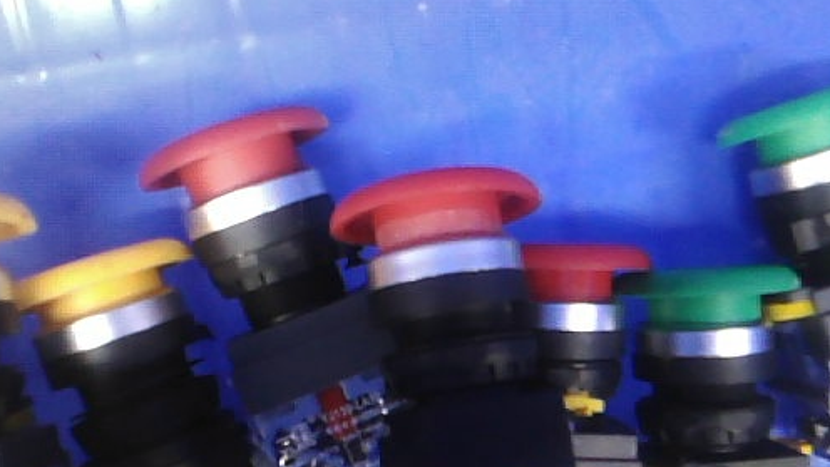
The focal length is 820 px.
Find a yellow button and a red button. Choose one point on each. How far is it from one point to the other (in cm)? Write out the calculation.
Yellow button: at (97, 283), depth ~ 14.9 cm
Red button: at (250, 149), depth ~ 15.3 cm
Gap across the image ~ 3.7 cm
Depth gap = 15.3 - 14.9 = 0.4 cm
Straight-line distance = sqrt(gap across the image**2 + depth gap**2) = sqrt(3.7**2 + 0.4**2) = 3.7 cm
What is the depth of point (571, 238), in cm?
19.2
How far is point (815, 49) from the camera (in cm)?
19.8
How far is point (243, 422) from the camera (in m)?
0.164
